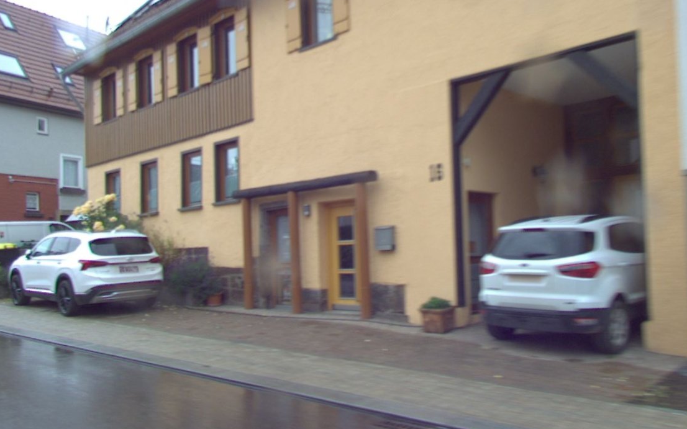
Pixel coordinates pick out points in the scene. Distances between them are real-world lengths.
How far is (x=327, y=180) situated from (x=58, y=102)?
20.1 meters

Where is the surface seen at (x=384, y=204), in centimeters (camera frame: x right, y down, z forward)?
(69, -16, 1047)

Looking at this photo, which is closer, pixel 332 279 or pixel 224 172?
pixel 332 279

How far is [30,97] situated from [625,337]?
24877 millimetres

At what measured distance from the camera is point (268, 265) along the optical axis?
499 inches

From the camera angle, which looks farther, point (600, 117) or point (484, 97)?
point (600, 117)

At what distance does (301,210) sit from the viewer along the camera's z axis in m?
11.8

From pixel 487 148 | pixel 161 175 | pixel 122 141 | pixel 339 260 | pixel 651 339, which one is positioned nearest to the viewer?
pixel 651 339

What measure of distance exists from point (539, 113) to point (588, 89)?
0.94 metres

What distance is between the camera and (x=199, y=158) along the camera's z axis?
14183 mm

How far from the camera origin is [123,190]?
16852mm

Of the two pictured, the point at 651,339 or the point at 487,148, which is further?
the point at 487,148

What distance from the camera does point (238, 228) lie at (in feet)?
43.2

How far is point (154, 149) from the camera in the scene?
51.9 ft

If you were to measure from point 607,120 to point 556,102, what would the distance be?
1949 mm

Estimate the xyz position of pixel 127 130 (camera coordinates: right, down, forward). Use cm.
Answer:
(-585, -221, 1675)

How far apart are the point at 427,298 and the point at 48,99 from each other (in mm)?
22198

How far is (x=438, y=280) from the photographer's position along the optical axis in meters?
9.71

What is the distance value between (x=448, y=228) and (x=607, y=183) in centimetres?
555

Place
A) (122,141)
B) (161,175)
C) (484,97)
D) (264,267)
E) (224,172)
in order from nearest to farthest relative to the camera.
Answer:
1. (484,97)
2. (264,267)
3. (224,172)
4. (161,175)
5. (122,141)

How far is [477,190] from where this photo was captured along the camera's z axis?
10072mm

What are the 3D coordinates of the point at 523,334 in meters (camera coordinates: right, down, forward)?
(2.35, 1.53, 8.10)

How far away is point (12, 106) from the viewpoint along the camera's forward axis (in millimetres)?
24575
